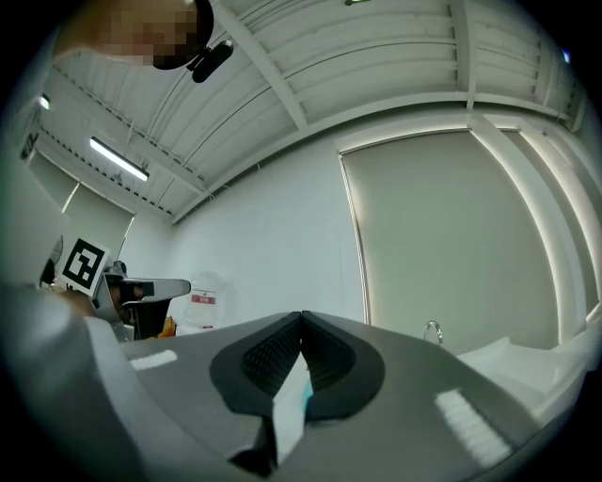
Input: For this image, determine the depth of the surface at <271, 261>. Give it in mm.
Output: 1009 mm
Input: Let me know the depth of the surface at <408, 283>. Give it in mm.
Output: 684 mm
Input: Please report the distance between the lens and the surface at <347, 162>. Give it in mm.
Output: 1253 mm
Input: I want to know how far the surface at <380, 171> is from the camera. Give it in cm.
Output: 104 cm
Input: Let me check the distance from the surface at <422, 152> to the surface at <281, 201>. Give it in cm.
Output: 135 cm
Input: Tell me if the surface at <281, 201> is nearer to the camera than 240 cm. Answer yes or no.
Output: Yes
